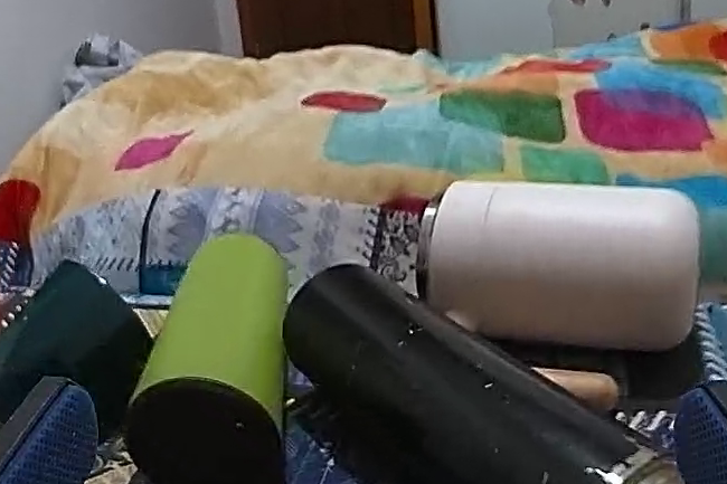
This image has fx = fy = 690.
Q: If the camera moved only as far as the black flask at (483, 440) is away, would it still fall short of the white cup at (565, 264)?
A: Yes.
Q: After a quarter turn clockwise, is the white cup at (565, 264) below or above the lime green cup at (215, 381)?
A: Below.
Q: If someone denied that the white cup at (565, 264) is nearer the camera than the black flask at (483, 440), would they be wrong or right?
A: Right.
Q: A sideways reach starts at the black flask at (483, 440) and ends at the lime green cup at (215, 381). Which image direction is that, right or left?
A: Left.
